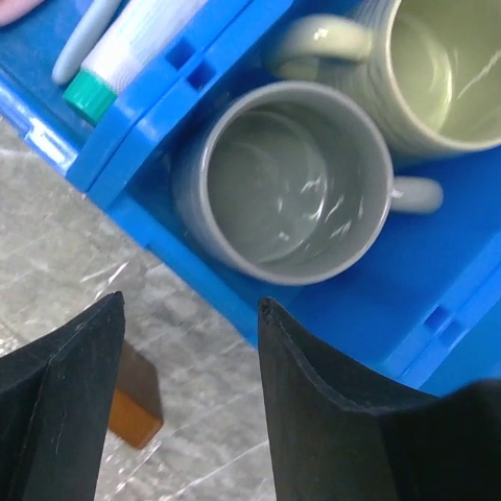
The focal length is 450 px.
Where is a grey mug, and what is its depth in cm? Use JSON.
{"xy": [282, 183], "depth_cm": 29.2}
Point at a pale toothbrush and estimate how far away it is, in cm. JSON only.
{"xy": [84, 37], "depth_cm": 24.9}
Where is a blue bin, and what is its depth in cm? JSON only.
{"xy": [485, 282], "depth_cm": 19.4}
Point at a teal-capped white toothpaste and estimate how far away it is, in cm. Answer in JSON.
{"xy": [136, 47], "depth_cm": 23.7}
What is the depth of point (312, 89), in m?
0.20
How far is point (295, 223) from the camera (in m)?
0.29
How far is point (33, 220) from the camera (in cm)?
27.2
